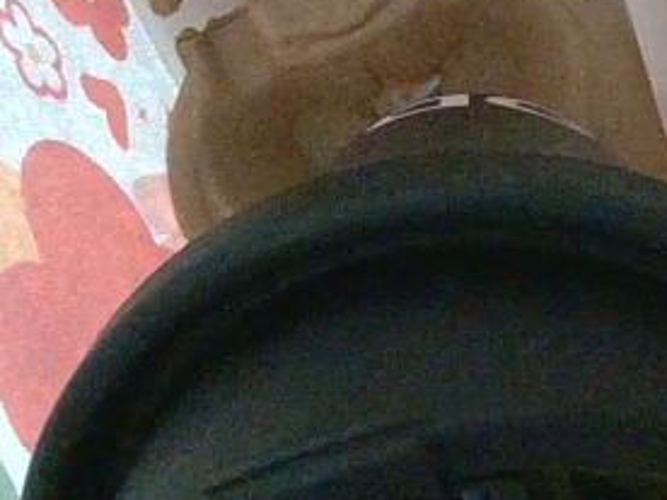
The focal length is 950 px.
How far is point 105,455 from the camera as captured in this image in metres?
0.09

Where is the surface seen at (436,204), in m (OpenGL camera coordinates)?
(0.008, 0.004, -0.076)

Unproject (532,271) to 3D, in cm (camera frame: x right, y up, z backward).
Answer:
(1.6, -0.2, -7.6)

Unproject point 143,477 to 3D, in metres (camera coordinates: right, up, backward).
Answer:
(-0.015, -0.019, -0.079)

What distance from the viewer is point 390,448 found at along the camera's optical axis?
64mm

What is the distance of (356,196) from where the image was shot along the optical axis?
0.08 meters

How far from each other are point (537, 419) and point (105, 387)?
40 mm

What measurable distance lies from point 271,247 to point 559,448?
3.0 cm

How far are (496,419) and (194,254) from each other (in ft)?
0.11

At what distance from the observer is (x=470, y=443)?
0.209 feet

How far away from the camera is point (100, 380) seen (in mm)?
85

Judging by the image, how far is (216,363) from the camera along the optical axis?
82mm

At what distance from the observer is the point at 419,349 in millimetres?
71

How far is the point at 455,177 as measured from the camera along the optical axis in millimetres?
77

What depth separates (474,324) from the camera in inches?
2.83
